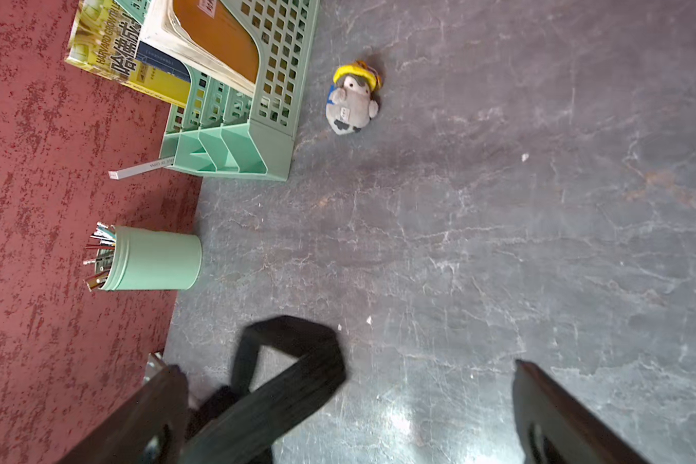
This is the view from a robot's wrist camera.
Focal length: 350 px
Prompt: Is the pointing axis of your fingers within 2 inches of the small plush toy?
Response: yes

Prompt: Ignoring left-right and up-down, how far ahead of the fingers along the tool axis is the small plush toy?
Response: The remaining forward travel before the fingers are even with the small plush toy is 14.6 inches.

